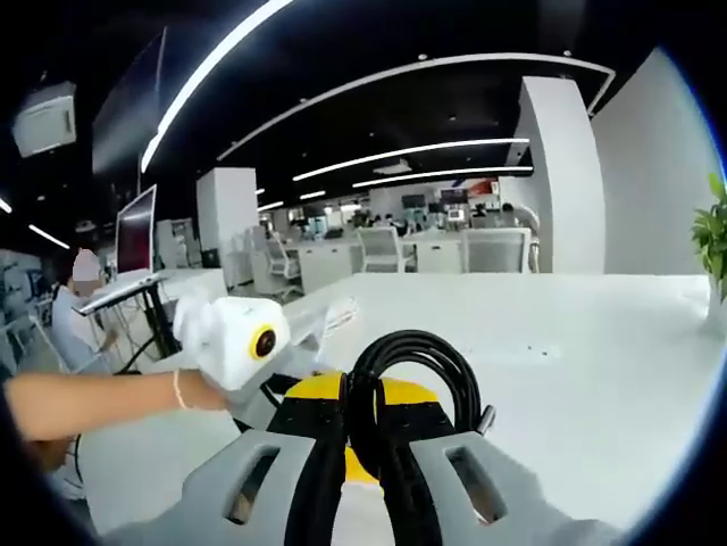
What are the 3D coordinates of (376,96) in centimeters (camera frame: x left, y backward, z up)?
(-19.7, -261.4, 236.6)

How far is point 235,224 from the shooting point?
154.67 inches

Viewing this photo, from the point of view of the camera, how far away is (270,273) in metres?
3.442

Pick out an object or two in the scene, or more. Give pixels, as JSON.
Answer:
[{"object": "person", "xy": [70, 330]}, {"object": "monitor", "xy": [134, 233]}]

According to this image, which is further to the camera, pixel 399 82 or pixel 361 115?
pixel 361 115

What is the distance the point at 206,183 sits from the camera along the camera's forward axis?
3.746 m

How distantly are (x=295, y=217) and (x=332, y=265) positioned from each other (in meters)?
2.520

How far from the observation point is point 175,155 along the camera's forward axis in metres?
2.926

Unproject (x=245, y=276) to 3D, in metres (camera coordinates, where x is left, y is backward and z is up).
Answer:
(2.117, -4.031, -0.100)

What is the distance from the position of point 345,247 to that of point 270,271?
1358 mm

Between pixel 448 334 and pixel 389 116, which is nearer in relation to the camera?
pixel 448 334

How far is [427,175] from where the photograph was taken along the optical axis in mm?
4799

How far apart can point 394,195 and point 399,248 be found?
9.190 ft

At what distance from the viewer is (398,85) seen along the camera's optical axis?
7.739 feet

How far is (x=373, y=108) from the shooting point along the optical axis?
9.657 ft

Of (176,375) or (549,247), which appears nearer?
(176,375)

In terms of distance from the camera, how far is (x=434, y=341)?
139mm

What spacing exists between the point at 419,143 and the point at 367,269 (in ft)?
10.148
